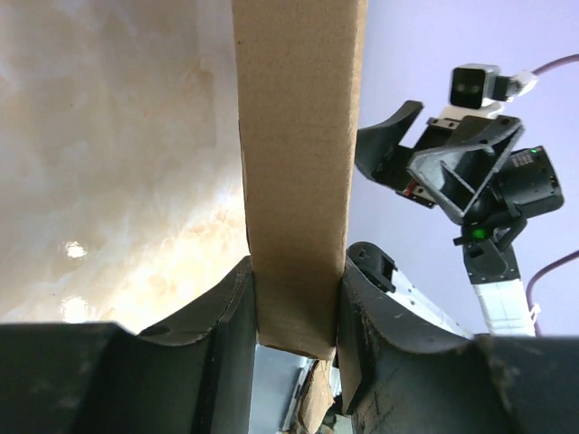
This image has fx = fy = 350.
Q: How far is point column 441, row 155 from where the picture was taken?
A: 29.1 cm.
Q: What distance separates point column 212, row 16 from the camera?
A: 22.1 cm.
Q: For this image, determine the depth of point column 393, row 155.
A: 38.9 cm.
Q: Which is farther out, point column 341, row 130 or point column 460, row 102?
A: Point column 460, row 102.
